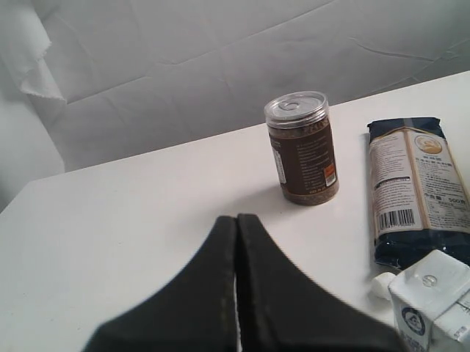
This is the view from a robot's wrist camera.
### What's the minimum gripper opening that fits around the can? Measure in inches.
Around 2.6 inches.

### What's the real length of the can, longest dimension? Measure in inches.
Around 5.2 inches.

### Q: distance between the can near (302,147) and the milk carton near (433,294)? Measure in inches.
Around 7.8 inches.

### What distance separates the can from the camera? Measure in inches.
Around 14.9 inches.

